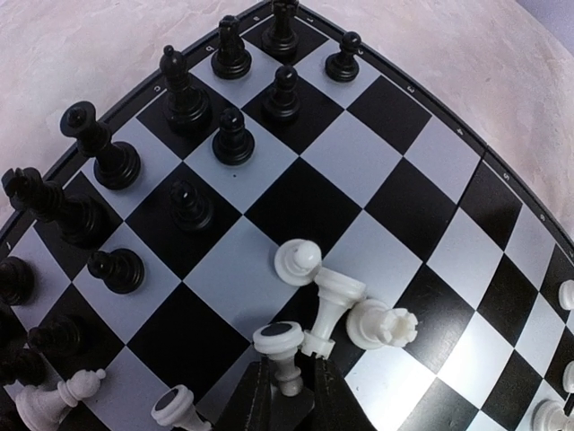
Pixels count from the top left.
Relative to the camera, the surface at [318, 24] sits at a depth of 6 inches.
In camera coordinates, the surface at [80, 366] has a depth of 4 inches.
The Euclidean distance from the surface at [489, 144] to the surface at [254, 309] measures 6 inches.
The distance of the surface at [242, 127] from the surface at [318, 24] is about 3 inches.
